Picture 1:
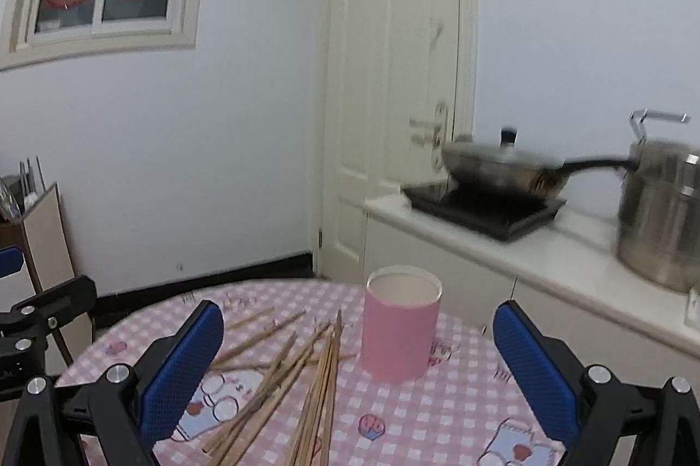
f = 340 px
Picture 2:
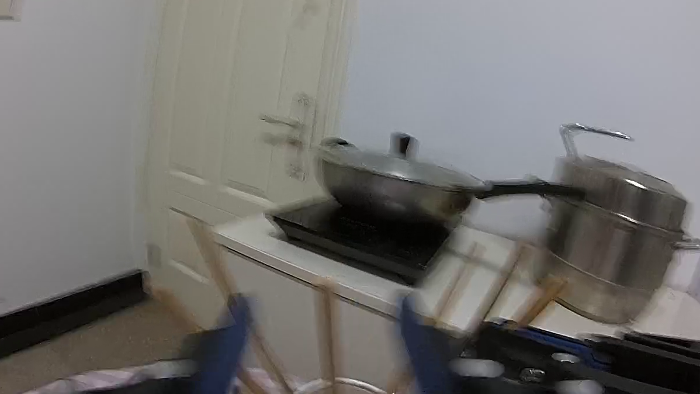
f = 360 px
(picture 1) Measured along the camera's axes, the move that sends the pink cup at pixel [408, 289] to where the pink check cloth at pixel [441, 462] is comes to 2 cm to the right, 14 cm down and 15 cm back.
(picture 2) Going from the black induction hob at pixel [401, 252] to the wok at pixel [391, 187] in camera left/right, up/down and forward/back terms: 1 cm to the left, 10 cm up and 2 cm forward.
